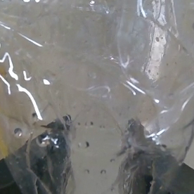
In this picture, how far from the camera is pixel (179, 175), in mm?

76 mm

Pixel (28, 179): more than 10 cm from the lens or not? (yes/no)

no

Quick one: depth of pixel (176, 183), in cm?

6.8 cm

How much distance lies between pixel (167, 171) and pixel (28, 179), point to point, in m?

0.039 m

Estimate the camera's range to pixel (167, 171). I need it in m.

0.080 m

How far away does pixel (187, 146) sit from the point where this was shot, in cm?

35.0 cm

